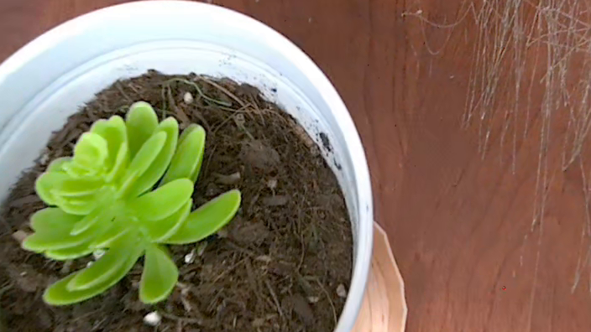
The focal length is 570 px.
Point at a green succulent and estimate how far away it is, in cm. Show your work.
Position in the image: (119, 191)
Edge pixels: (48, 302), (195, 125)
Apparent span = √((195 − 48)² + (302 − 125)²) = 230 px
True span ≈ 6.4 cm
Depth = focal length × true span ÷ apparent span = 570 × 6.4 ÷ 230 = 15.9 cm
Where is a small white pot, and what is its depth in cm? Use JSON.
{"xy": [180, 38], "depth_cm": 17.8}
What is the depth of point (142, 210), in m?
0.17
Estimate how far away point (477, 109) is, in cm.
27.9
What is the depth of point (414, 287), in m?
0.26
